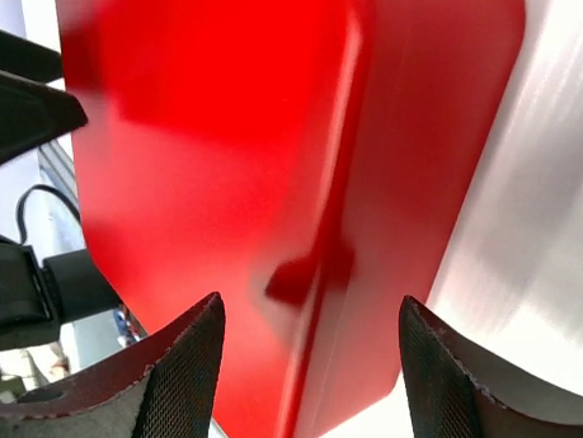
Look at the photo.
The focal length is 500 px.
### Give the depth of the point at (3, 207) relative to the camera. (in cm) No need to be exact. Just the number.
71

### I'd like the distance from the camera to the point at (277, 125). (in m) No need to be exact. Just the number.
0.12

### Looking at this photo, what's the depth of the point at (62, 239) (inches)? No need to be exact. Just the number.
28

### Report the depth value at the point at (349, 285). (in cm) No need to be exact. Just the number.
14

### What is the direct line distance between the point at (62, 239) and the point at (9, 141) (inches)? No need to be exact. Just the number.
22

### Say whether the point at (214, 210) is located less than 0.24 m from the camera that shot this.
yes

